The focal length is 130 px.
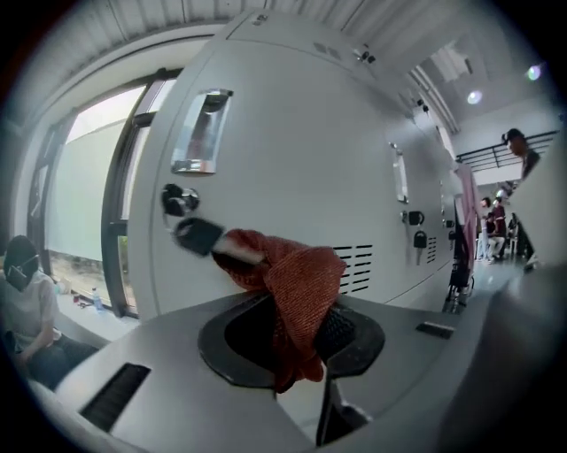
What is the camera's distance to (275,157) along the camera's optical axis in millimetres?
119

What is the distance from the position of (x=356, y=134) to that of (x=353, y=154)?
0.038 metres

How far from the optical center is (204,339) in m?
0.038

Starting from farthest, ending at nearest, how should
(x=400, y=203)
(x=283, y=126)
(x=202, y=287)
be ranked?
(x=400, y=203) > (x=283, y=126) > (x=202, y=287)

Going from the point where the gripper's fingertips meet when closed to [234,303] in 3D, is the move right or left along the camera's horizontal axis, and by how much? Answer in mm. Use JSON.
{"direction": "left", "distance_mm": 36}

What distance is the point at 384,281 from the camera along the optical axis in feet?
0.535

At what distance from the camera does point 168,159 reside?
0.295ft

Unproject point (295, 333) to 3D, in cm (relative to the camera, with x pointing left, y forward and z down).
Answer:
(-0.6, 6.6, 6.4)

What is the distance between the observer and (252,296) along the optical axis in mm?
75

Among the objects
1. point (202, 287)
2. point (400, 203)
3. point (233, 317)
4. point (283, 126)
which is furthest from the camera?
point (400, 203)

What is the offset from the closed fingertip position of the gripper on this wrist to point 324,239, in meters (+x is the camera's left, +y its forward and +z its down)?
(-0.032, 0.022, -0.039)

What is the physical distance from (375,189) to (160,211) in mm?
239

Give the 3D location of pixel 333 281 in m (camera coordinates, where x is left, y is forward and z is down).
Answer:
(-0.029, 0.073, 0.033)

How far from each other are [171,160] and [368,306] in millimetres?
181

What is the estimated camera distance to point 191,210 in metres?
0.096

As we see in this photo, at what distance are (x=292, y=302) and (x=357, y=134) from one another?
8.39 inches

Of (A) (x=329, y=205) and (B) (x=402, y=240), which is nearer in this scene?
(A) (x=329, y=205)

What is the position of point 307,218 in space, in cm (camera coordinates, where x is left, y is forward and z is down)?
(-2.2, 12.7, -0.7)

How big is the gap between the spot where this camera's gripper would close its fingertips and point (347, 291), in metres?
0.079

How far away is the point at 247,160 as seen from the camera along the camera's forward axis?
0.111m

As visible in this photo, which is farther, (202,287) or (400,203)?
(400,203)

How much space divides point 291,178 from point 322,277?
92 millimetres

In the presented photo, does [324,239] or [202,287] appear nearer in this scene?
[202,287]

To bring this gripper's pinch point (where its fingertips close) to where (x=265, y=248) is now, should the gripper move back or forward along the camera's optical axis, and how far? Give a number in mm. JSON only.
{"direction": "back", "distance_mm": 20}

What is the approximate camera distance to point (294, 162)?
0.407 feet

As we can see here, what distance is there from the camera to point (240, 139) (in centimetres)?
11.0

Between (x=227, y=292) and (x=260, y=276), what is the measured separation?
4.6 centimetres
